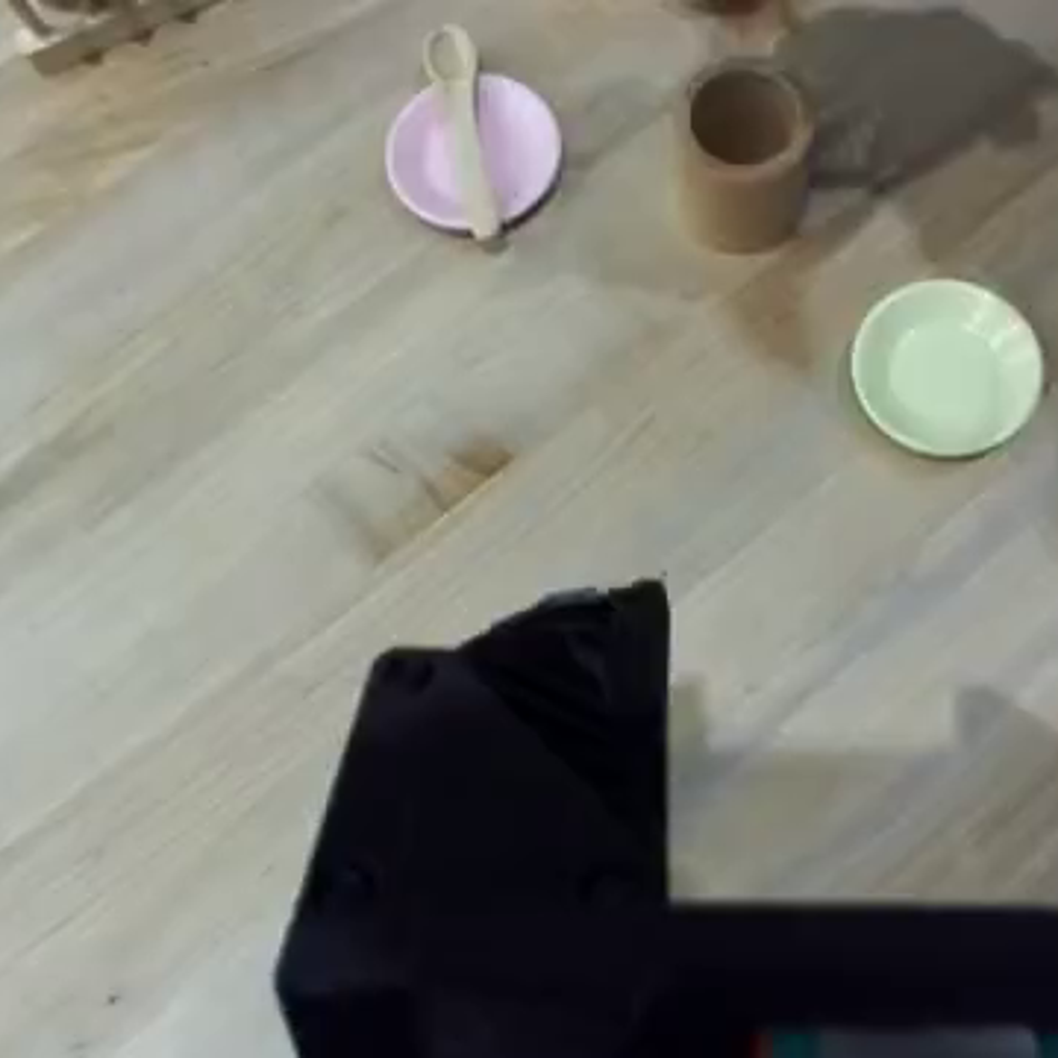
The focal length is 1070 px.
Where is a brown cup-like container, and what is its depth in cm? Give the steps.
Pixel: (747, 127)
Endpoints: (745, 63), (745, 251)
Size in pixels = 251 - 63 = 188 px
Real size: about 7.5 cm
Depth = focal length * real size / size in pixels = 1070 * 7.5 / 188 = 42.7 cm
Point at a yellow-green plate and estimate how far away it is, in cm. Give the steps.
Pixel: (944, 357)
Endpoints: (853, 368), (1041, 368)
Size in pixels = 1041 - 853 = 188 px
Real size: about 7.9 cm
Depth = focal length * real size / size in pixels = 1070 * 7.9 / 188 = 45.0 cm
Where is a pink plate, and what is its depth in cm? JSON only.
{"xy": [518, 127], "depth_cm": 48.9}
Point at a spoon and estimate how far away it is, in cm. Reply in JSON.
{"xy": [448, 48], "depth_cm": 50.8}
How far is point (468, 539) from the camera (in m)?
0.449
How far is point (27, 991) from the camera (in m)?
0.409
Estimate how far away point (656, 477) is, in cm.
45.3
